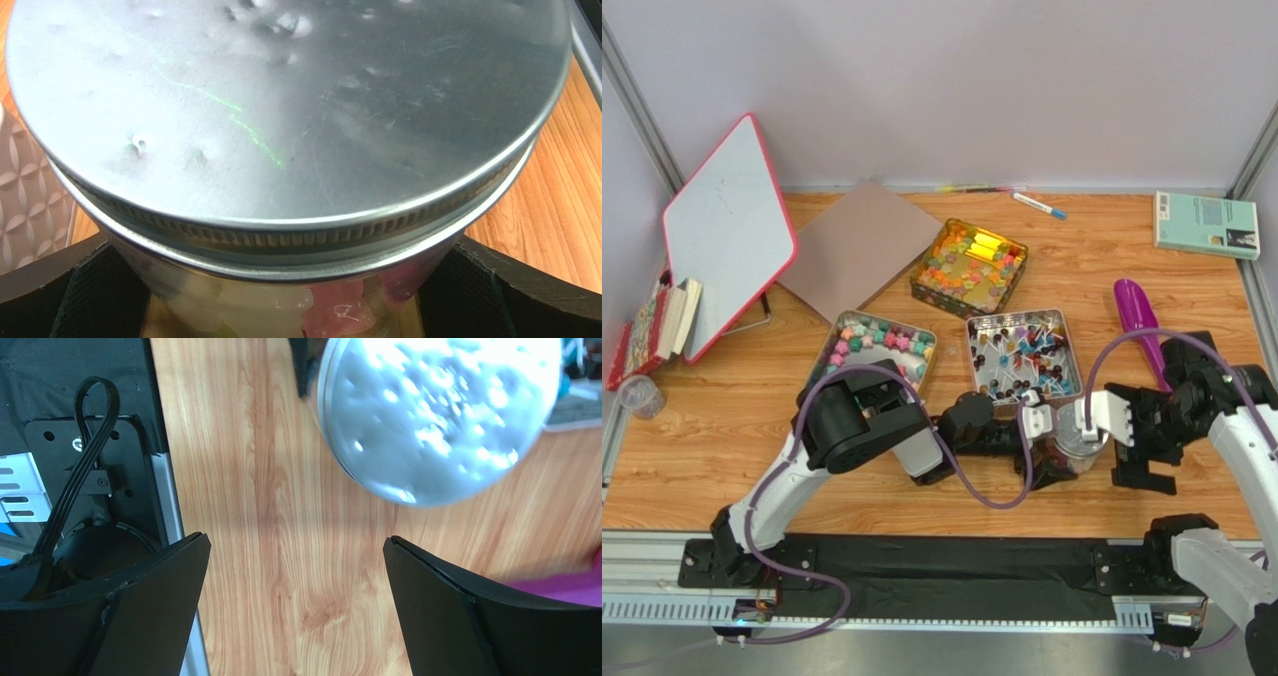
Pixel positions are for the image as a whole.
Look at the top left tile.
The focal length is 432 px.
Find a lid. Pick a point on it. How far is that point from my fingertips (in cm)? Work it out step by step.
Where the fingertips would meet: at (283, 222), depth ≈ 14.9 cm
Lid: at (283, 74), depth ≈ 5.8 cm
Ahead = object depth - fingertip depth = 5.8 - 14.9 = -9.1 cm
Right of the fingertips ≈ 0.1 cm
Down from the fingertips ≈ -3.1 cm
Distance = sqrt(ahead^2 + right^2 + down^2) = sqrt((-9.1)^2 + 0.1^2 + (-3.1)^2) = 9.6 cm
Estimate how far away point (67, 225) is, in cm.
15.0
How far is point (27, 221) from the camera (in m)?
0.124
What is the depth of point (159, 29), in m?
0.062
